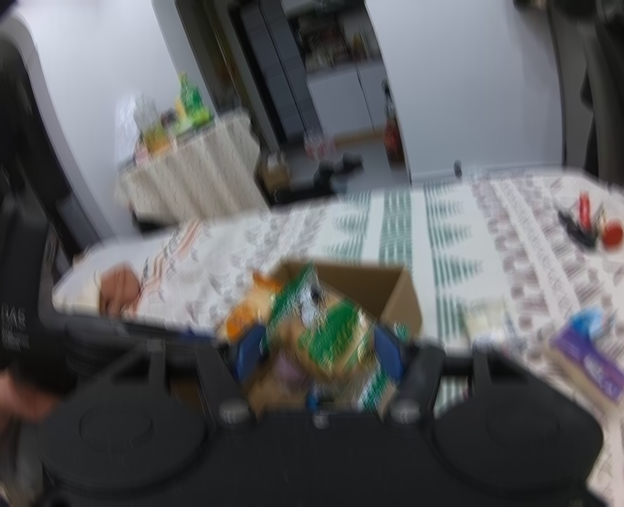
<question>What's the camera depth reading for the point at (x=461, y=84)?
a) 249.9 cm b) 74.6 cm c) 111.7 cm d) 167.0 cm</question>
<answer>c</answer>
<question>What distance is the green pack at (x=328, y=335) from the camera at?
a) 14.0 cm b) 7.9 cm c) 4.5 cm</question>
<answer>a</answer>
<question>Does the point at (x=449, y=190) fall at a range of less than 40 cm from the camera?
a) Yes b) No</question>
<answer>b</answer>
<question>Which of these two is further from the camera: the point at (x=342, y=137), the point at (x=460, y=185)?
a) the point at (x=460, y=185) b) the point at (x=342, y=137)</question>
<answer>b</answer>
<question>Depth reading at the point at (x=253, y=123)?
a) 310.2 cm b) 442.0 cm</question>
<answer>a</answer>
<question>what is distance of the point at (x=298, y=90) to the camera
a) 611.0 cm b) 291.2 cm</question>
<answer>b</answer>
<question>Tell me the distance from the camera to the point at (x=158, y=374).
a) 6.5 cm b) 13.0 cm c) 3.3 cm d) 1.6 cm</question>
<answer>a</answer>
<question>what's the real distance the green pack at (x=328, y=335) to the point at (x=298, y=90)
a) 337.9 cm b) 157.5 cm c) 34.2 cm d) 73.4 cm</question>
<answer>a</answer>
